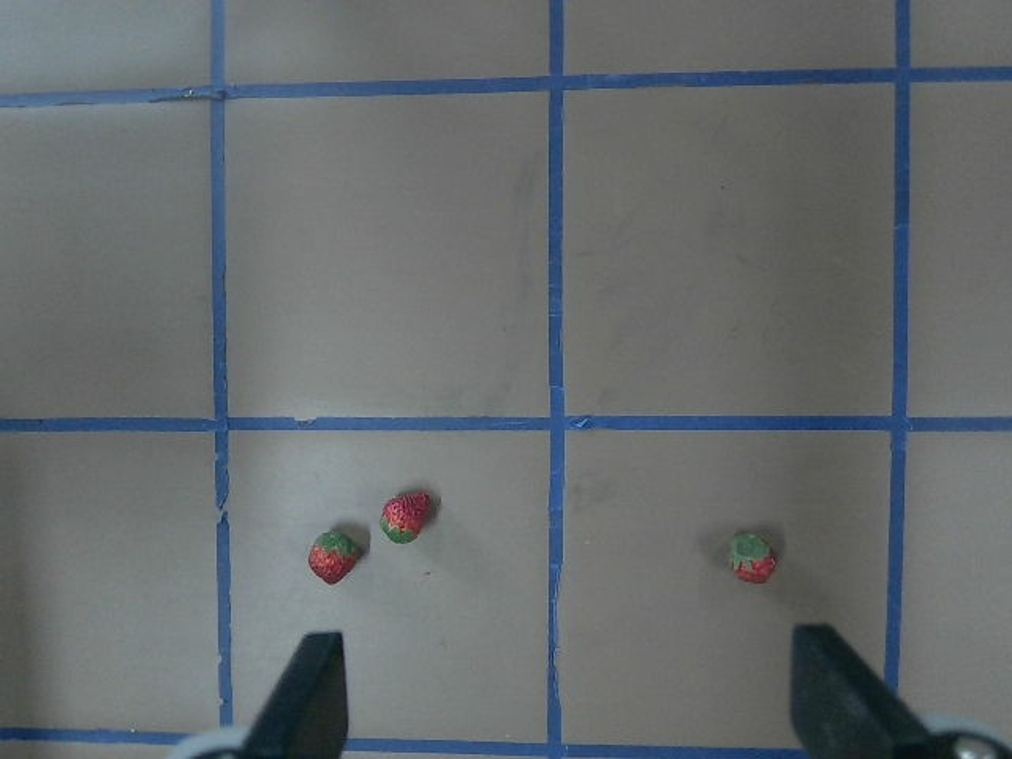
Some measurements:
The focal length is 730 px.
Could you tell me the width of the small red strawberry at (x=336, y=552)? Use a full sentence.
Answer: The physical width of the small red strawberry at (x=336, y=552) comes out to 3.2 centimeters.
What's the z-distance of the small red strawberry at (x=336, y=552) from the camera? Use a full sentence.
Answer: Seen from the camera, the small red strawberry at (x=336, y=552) lies at a depth of 50.7 centimeters.
